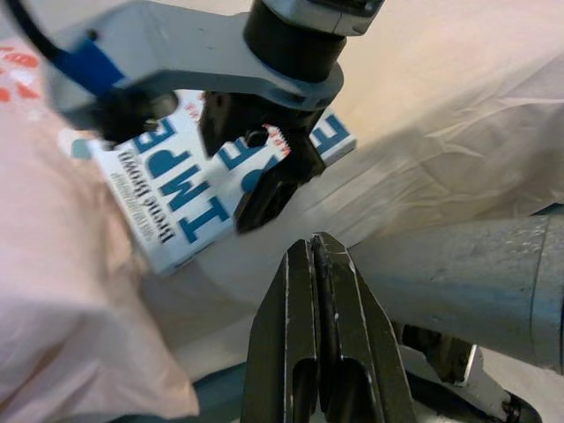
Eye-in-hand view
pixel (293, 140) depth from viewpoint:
0.228 m
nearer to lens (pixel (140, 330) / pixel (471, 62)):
pixel (140, 330)
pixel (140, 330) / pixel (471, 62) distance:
0.382 m
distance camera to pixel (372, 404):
0.062 m
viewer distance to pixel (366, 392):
0.063 m
